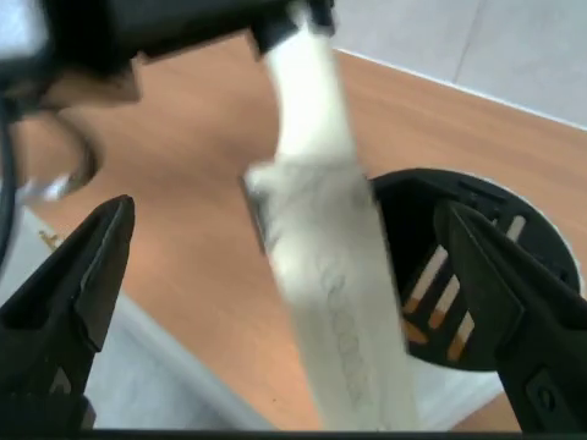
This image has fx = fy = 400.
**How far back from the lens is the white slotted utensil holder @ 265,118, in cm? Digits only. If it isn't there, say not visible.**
not visible

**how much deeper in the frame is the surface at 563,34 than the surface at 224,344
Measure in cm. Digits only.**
14.0

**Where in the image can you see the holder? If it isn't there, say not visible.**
553,245

